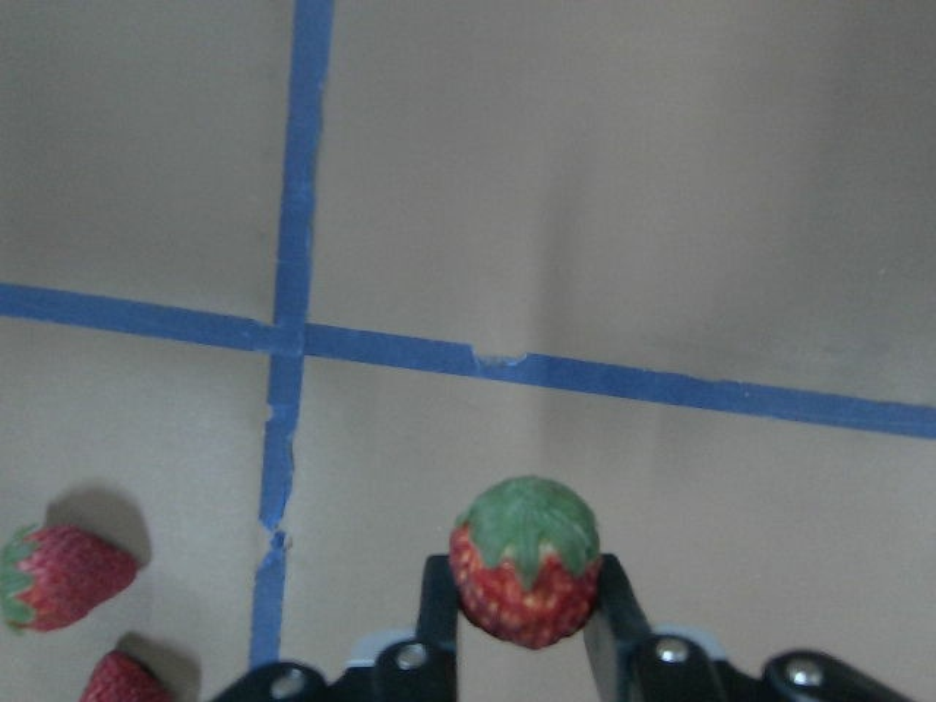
Side to side, the width of the strawberry at pixel <524, 556> is about 3.2 centimetres.
The image puts the strawberry at pixel <524, 556> at a depth of 13.5 centimetres.
